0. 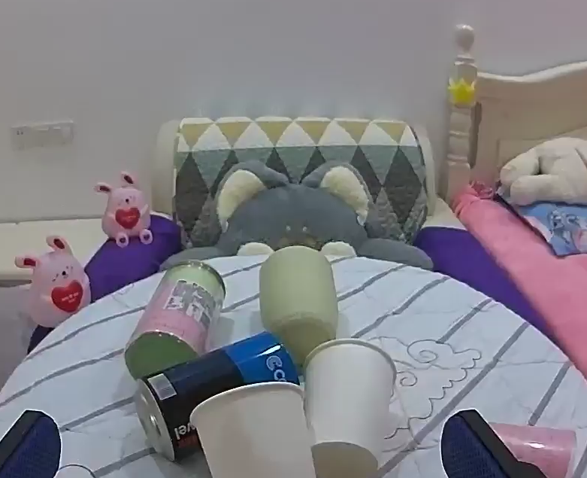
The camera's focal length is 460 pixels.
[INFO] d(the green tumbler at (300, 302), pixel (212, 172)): 0.812m
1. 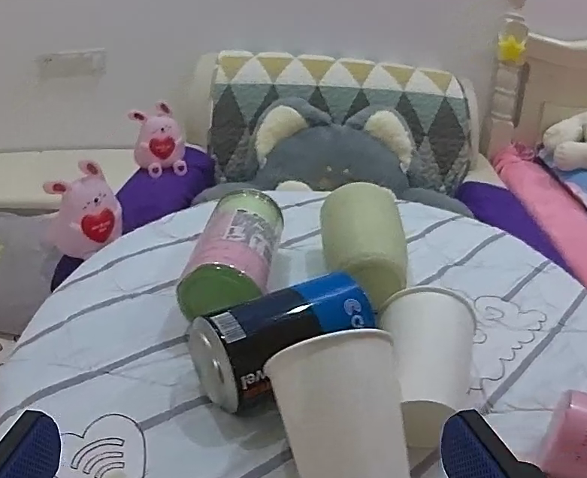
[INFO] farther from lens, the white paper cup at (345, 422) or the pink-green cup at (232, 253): the pink-green cup
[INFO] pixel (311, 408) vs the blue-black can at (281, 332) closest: pixel (311, 408)
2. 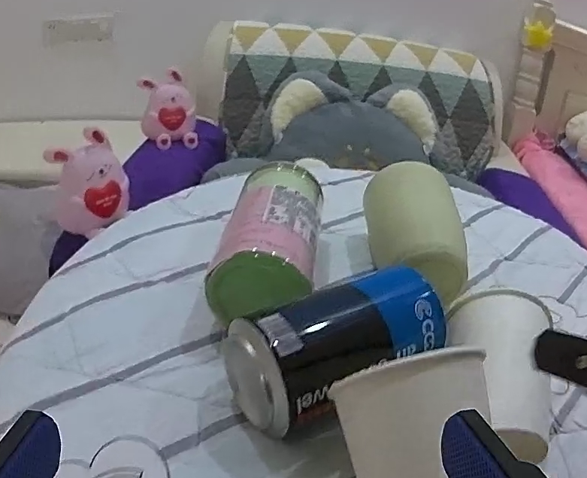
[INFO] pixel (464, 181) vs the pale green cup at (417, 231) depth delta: 0.616m
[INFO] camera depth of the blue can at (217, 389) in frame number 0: 0.292m
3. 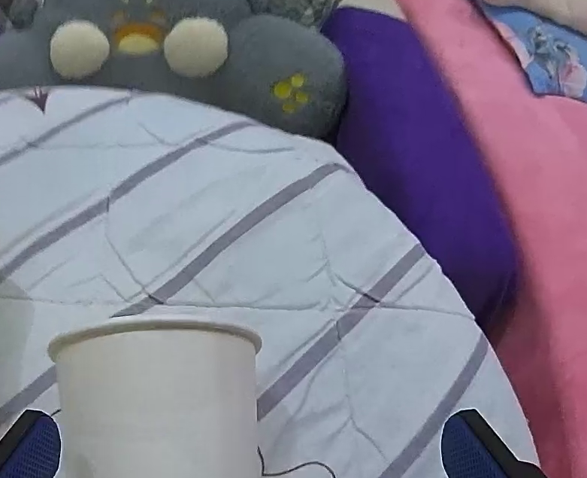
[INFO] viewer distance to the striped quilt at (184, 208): 0.220m
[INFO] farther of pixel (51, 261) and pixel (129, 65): pixel (129, 65)
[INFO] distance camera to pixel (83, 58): 0.584m
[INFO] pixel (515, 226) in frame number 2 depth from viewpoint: 0.442m
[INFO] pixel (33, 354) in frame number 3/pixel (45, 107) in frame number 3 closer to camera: pixel (33, 354) in frame number 3
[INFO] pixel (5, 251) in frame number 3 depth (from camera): 0.189m
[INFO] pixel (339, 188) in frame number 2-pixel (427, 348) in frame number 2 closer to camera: pixel (427, 348) in frame number 2
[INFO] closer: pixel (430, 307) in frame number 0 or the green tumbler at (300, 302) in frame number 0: the green tumbler at (300, 302) in frame number 0
